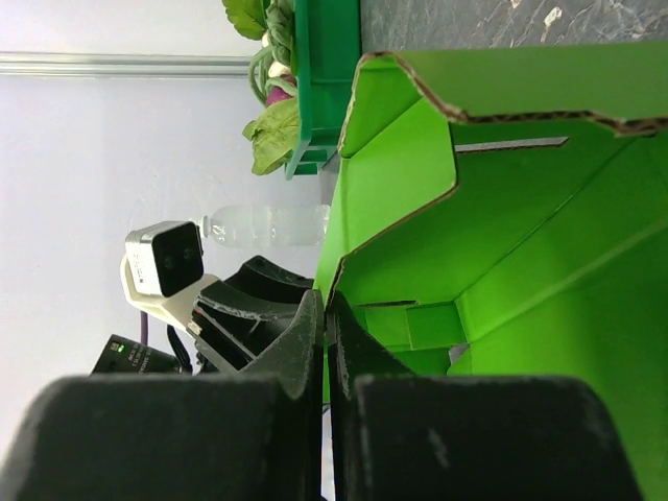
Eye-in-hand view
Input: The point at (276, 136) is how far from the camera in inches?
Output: 18.4
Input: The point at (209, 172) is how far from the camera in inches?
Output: 30.5
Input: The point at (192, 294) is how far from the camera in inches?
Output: 10.8
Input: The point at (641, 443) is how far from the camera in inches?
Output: 4.4
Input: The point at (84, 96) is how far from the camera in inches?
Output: 29.7
